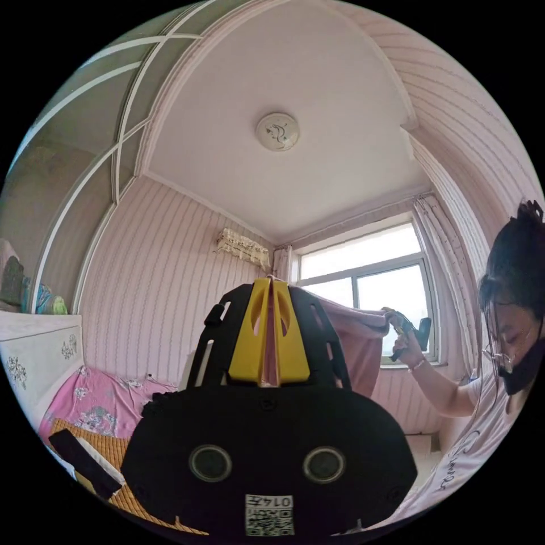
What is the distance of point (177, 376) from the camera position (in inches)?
72.61

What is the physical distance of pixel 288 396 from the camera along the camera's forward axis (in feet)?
0.159
